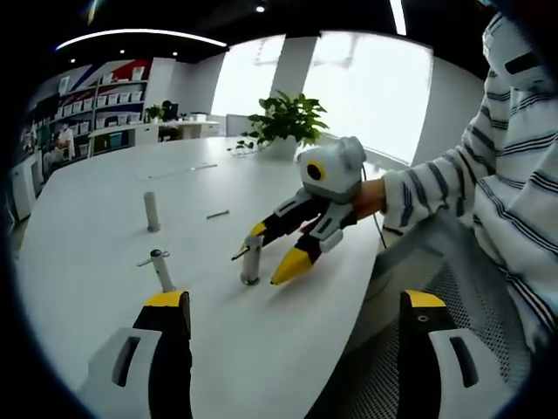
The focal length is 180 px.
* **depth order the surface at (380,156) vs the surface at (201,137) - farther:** surface at (201,137)
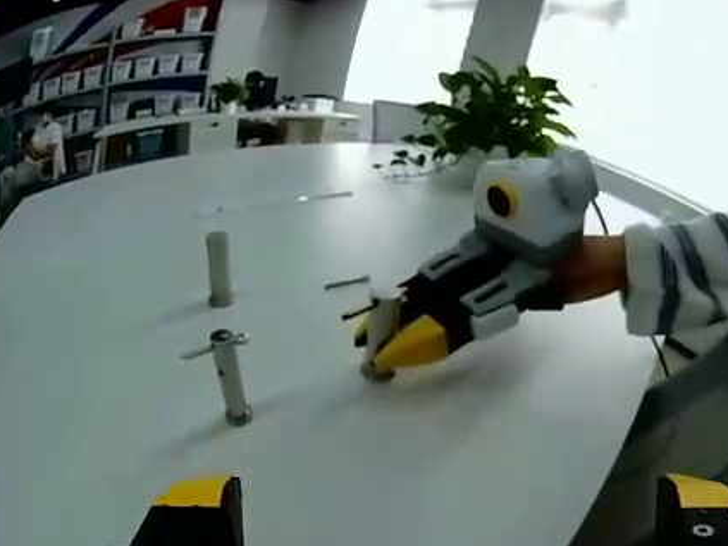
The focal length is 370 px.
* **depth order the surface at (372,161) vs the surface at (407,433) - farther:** surface at (372,161)
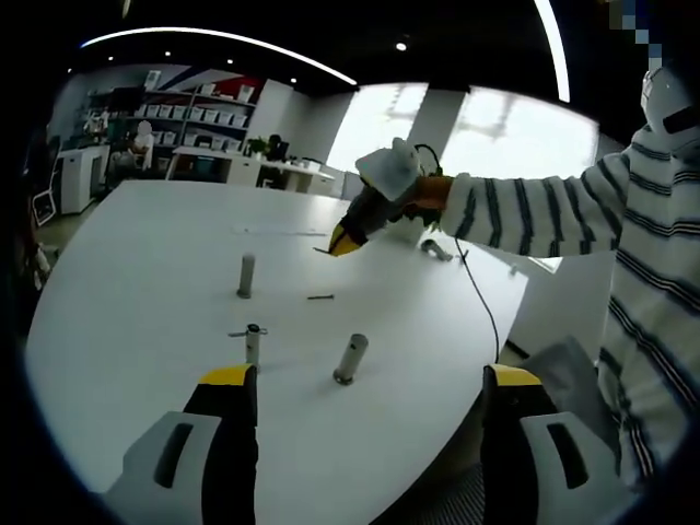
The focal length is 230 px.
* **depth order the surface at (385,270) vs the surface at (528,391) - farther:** surface at (385,270)
